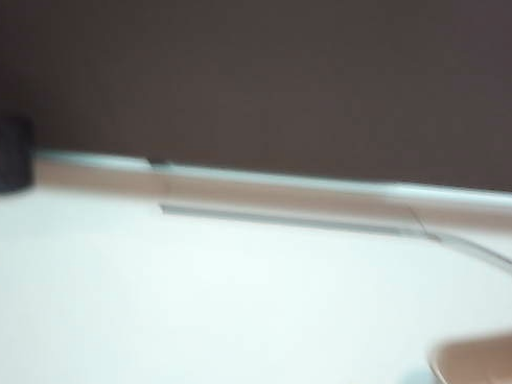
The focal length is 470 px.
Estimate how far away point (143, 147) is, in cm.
73.9
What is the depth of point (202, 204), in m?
0.683
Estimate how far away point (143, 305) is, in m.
0.470
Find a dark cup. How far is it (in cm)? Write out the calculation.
Position in the image: (0, 136)
Endpoints: (0, 115), (6, 192)
Size in the image = √((6 - 0)² + (192 - 115)²) = 77 px
Physical size ≈ 10.3 cm
Distance from the camera = focal length × physical size / size in the image = 470 × 10.3 / 77 = 62.9 cm
